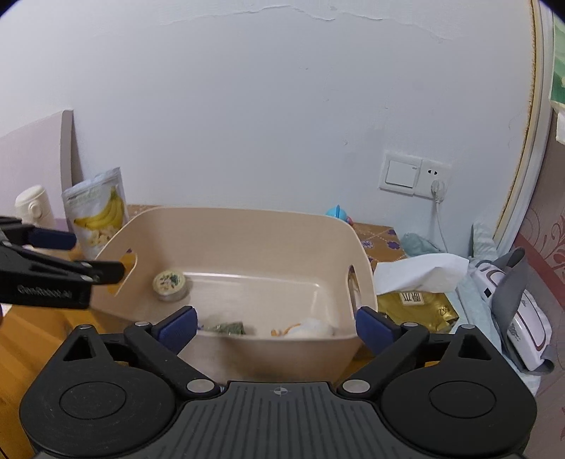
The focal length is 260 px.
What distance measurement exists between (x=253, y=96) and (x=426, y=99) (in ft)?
1.180

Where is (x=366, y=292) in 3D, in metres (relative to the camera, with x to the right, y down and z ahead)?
(0.085, 0.044, 0.248)

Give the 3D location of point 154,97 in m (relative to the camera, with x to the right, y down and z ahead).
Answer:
(-0.278, -0.331, 0.463)

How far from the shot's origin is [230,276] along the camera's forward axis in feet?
1.321

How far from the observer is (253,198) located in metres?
0.590

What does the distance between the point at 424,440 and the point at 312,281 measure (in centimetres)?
36.1

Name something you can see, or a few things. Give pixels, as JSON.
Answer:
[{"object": "green herb packet", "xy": [227, 327]}]

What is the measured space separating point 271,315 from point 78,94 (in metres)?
0.713

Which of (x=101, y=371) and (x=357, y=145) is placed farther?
(x=357, y=145)

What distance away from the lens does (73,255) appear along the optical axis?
42.6cm

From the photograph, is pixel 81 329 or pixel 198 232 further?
pixel 198 232

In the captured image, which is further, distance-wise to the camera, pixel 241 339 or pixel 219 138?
pixel 219 138

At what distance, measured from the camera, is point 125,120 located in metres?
0.492

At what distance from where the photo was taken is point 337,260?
35.6 cm

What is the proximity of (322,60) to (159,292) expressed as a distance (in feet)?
1.633

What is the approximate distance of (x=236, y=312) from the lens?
351 mm

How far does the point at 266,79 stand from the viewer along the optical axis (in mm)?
440

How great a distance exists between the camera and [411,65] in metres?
0.386
